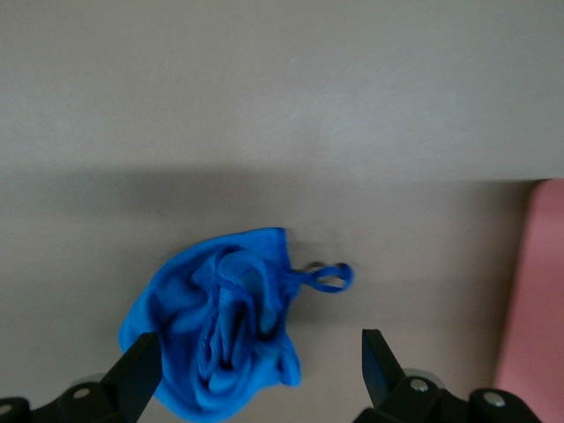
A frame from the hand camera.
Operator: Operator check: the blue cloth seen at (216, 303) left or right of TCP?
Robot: left
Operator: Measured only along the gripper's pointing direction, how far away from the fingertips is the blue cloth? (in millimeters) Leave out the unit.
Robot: 29
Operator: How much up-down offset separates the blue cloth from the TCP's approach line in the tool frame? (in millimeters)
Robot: up 5
